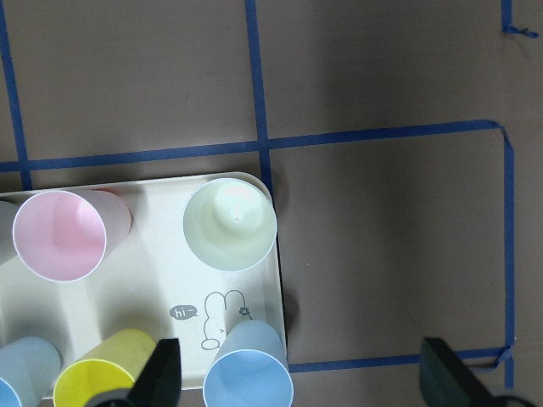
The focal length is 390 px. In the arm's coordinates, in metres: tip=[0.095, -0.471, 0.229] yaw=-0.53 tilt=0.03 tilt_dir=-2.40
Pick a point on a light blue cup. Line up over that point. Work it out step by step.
Light blue cup: pixel (29, 360)
Going straight down, the gripper lands at: (288, 230)
Offset right in the image: about -0.245 m
Offset up in the image: about -0.114 m
Image right, in the arm's axes = (cos(yaw), sin(yaw)) = (cos(-0.53), sin(-0.53)) = (0.863, -0.506)
Image up, in the arm's axes = (-sin(yaw), cos(yaw)) = (0.506, 0.863)
Move = offset right * image right + offset up * image up = -0.245 * (0.863, -0.506) + (-0.114) * (0.506, 0.863) = (-0.269, 0.026) m
Goal = tip + move = (0.095, -0.471) + (-0.269, 0.026) = (-0.174, -0.445) m
Length of the move = sqrt((-0.269)^2 + 0.026^2) = 0.270 m
Lined up before moving (within 0.02 m)? 0.270 >= 0.02, so no
